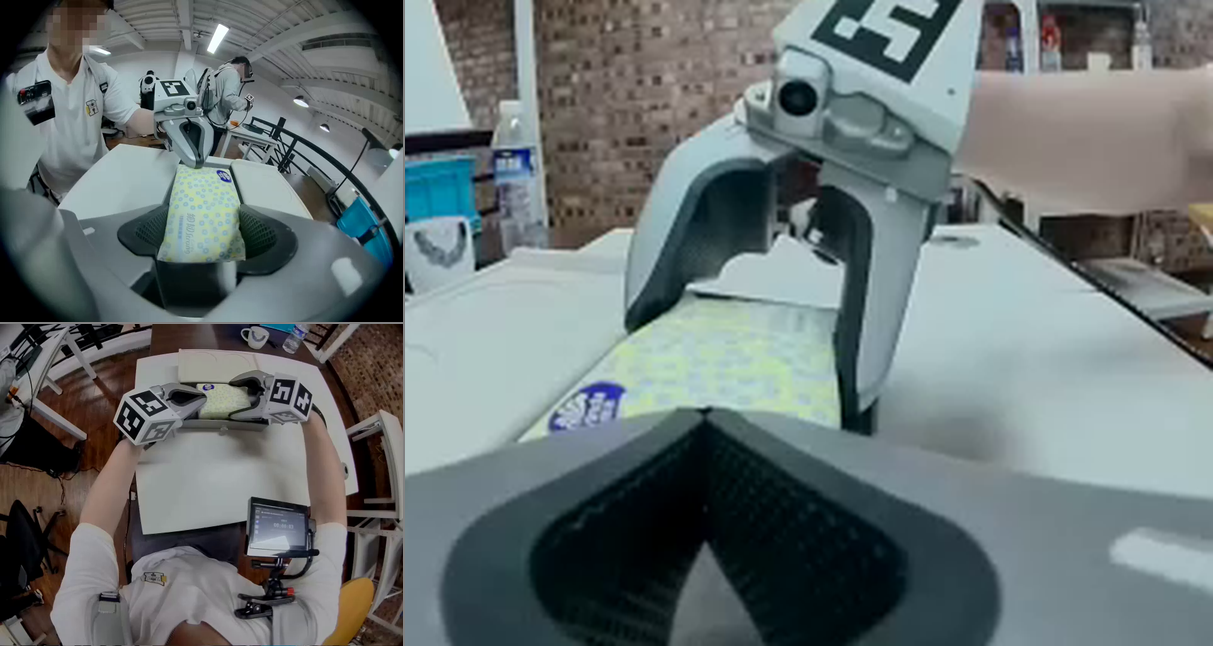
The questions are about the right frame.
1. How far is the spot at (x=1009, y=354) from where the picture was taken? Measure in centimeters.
34.3 centimeters
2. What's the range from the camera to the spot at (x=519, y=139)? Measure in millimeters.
484 millimeters
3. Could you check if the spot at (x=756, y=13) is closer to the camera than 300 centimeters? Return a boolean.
true
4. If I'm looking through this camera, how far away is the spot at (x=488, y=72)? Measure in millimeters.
1774 millimeters
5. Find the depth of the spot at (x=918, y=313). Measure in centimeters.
42.0 centimeters
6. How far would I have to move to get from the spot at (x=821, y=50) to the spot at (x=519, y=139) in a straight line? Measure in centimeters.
50.8 centimeters
